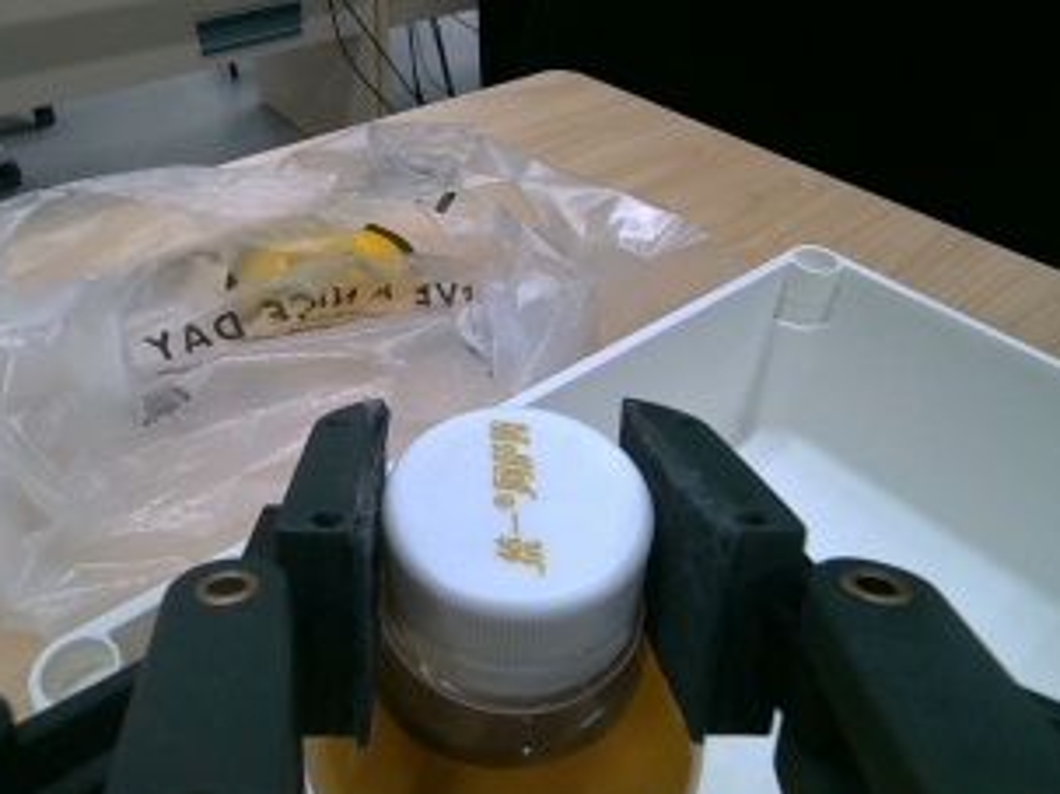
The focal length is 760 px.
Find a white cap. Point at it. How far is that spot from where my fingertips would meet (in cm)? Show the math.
Where the fingertips would meet: at (488, 470), depth ≈ 11.4 cm
White cap: at (519, 519), depth ≈ 8.4 cm
Ahead = object depth - fingertip depth = 8.4 - 11.4 = -3.0 cm
Right of the fingertips ≈ 0.1 cm
Down from the fingertips ≈ 0.3 cm
Total distance = √(ahead² + right² + down²) = √((-3.0)² + 0.1² + 0.3²) = 3.0 cm
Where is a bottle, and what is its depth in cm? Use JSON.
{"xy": [530, 725], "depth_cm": 8.3}
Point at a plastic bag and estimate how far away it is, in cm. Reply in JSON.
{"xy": [99, 348], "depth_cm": 27.9}
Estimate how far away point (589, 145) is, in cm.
53.7
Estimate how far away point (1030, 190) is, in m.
1.05
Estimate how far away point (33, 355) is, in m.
0.24
